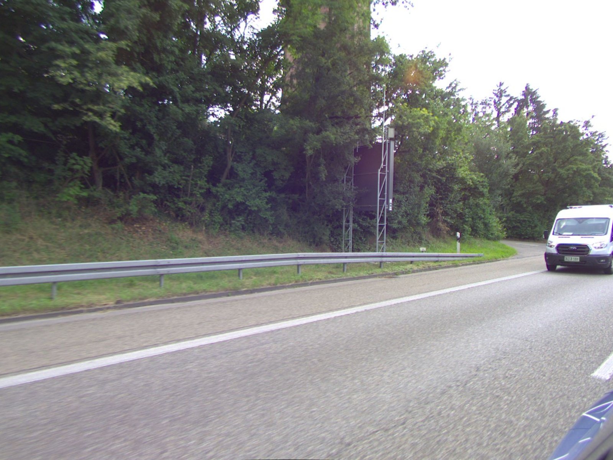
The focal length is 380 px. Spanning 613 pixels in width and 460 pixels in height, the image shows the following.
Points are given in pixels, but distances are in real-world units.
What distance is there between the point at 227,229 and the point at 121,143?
4486 mm

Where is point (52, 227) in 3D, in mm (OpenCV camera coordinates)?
(-6933, -66, 10071)

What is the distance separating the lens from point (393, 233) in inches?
777

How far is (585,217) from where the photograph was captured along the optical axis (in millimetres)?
15008

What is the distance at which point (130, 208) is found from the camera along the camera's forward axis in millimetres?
11241

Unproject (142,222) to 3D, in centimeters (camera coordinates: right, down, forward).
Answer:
(-531, -24, 1210)

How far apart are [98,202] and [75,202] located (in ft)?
2.12

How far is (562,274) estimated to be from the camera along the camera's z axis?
13.3m

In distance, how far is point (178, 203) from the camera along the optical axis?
13.2 m

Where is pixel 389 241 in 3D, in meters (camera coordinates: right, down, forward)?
(4.02, 0.53, 18.77)

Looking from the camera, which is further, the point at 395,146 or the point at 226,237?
the point at 395,146

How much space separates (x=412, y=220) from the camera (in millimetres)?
20745

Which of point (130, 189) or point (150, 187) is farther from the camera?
point (150, 187)

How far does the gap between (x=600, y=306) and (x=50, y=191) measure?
1409 centimetres

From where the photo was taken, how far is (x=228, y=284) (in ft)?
29.4

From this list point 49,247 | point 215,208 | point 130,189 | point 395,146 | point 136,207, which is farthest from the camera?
point 395,146

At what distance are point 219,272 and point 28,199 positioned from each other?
5972 mm

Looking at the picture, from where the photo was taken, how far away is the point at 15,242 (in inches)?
361

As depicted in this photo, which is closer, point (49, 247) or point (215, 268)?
point (215, 268)

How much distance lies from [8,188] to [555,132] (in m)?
42.7

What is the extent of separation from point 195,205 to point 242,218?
1.86m

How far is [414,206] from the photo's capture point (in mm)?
20537

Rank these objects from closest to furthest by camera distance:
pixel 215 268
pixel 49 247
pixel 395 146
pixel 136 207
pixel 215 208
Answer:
1. pixel 215 268
2. pixel 49 247
3. pixel 136 207
4. pixel 215 208
5. pixel 395 146
